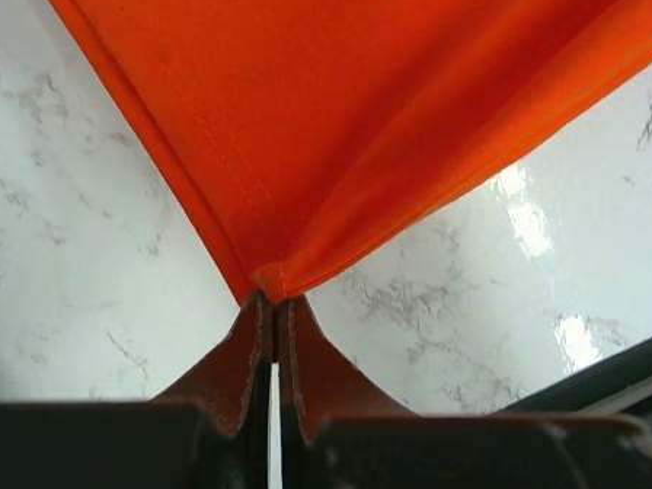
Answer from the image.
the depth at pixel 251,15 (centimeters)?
20 centimeters.

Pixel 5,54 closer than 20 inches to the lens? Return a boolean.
True

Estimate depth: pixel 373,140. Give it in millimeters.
217 millimeters.

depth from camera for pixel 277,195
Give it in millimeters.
228 millimeters.

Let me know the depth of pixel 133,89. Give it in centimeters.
21 centimeters.

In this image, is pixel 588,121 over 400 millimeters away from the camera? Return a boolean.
False

